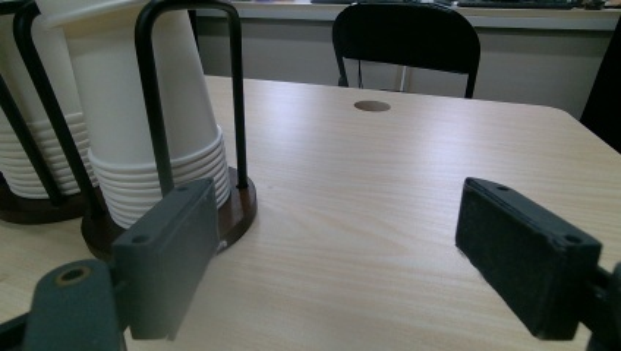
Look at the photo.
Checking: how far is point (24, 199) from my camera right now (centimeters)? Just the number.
21.2
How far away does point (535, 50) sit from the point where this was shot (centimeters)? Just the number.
124.6
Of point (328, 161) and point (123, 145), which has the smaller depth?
point (123, 145)
